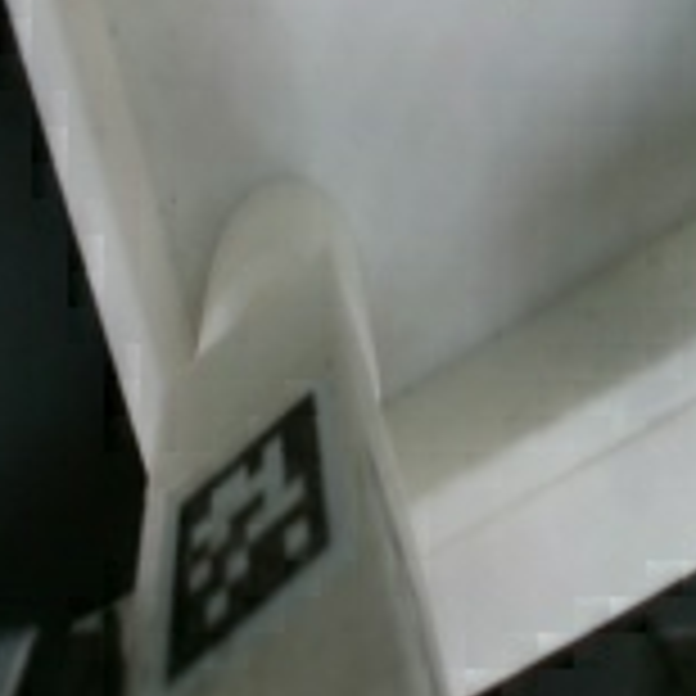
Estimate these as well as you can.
The distance between the lens and pixel column 92, row 336 is 15 cm.
The distance between the lens and pixel column 395, row 210 is 14 cm.
The range from the camera to pixel column 61, row 413 is 15 cm.
Measured point to point, pixel column 268, row 106 and pixel column 61, row 413 are 6 cm apart.
The distance of pixel column 395, row 210 from pixel column 585, row 616 is about 6 cm.
The distance between the lens and pixel column 508, row 413 is 14 cm.
